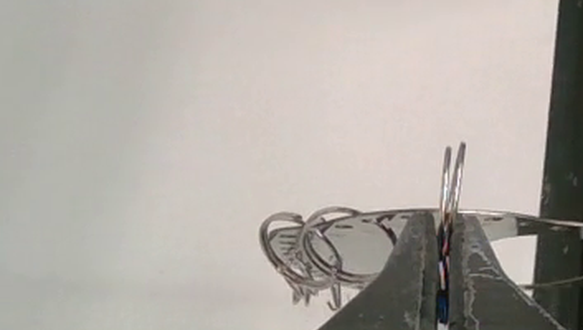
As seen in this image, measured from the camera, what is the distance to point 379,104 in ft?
1.57

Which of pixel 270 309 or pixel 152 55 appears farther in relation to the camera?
pixel 152 55

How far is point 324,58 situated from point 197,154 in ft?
0.35

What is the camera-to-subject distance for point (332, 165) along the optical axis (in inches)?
18.64

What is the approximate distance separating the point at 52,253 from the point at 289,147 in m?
0.17

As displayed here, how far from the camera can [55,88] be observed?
550mm

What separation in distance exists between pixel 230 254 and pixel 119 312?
75 millimetres

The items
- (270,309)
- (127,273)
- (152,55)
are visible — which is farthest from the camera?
(152,55)

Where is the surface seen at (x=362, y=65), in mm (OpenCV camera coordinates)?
(50, -70, 494)

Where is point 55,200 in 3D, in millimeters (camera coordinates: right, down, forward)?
(-152, 23, 518)

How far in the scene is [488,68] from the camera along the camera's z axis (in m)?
0.47

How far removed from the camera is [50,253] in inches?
19.88

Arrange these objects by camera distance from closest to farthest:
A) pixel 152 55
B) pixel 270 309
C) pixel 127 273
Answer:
pixel 270 309, pixel 127 273, pixel 152 55

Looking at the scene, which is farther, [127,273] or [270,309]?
[127,273]

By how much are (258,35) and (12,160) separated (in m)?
0.19

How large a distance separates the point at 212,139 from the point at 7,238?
0.478 ft

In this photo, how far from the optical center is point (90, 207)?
50.9 cm

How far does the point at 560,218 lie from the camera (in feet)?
1.38

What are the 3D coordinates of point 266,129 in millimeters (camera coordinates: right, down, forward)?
(-14, -24, 495)

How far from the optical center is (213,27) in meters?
0.54

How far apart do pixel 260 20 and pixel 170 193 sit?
0.14m

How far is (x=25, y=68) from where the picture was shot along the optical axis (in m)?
0.56
